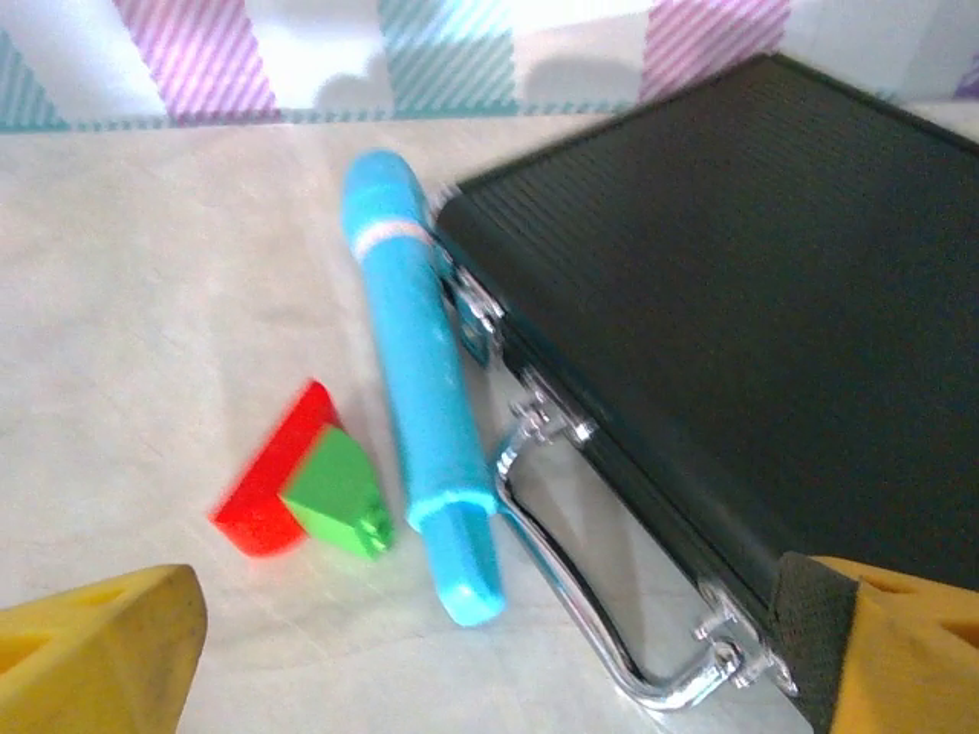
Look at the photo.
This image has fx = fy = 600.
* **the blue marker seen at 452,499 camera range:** 0.202 metres
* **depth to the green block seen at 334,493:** 0.204 metres
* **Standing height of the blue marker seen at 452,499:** 0.043 metres
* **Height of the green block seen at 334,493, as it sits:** 0.031 metres
